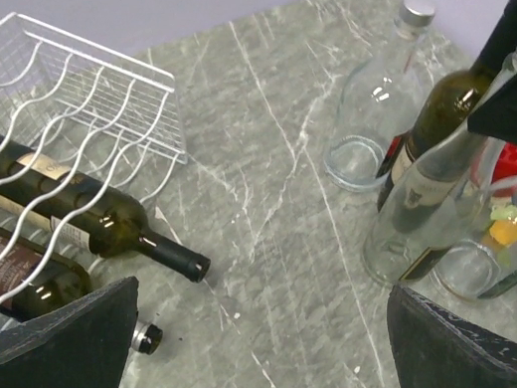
Operator: After turning this image a quarter turn counterclockwise, is the wine bottle at pixel <59, 285> above or below the cap at pixel <416, 19>?
A) below
B) above
Robot: A) below
Operator: Suppose the cap at pixel <416, 19> gets packed so it sits right over the wine bottle at pixel <59, 285>. In the photo, does the cap at pixel <416, 19> move left or right?
A) right
B) left
Robot: B) left
Operator: Trimming the picture strip by strip from its top, does the cap at pixel <416, 19> survive longer than the wine bottle at pixel <59, 285>?
A) yes
B) no
Robot: B) no
